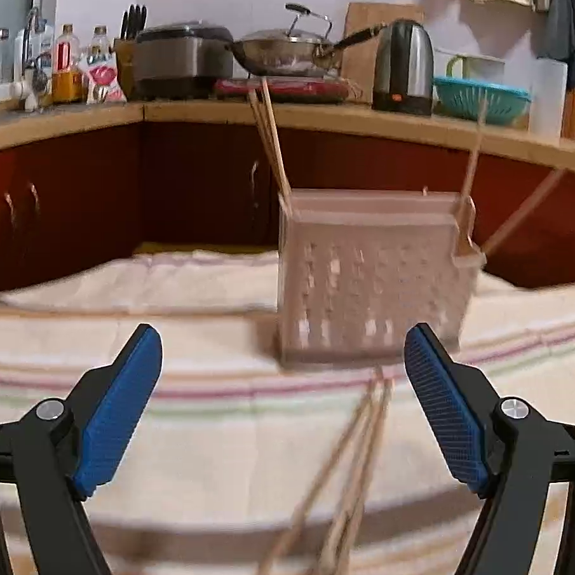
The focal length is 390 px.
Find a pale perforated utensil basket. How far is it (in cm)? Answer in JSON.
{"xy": [370, 265], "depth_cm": 29.1}
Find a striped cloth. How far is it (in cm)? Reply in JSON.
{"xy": [229, 446], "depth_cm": 24.4}
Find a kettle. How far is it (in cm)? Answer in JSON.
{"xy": [402, 87], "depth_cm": 79.6}
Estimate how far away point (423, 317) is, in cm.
32.3
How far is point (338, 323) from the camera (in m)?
0.312
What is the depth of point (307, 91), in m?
0.878
